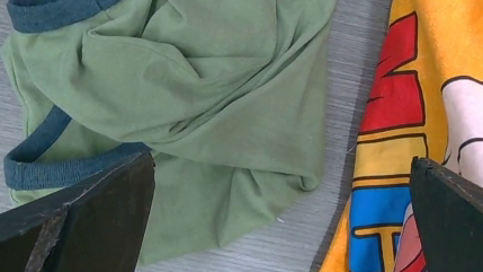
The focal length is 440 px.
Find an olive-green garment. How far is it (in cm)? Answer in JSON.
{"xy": [171, 27], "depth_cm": 27.0}
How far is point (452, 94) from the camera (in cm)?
22.2
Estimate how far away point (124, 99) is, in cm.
26.9
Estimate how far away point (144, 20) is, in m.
0.277
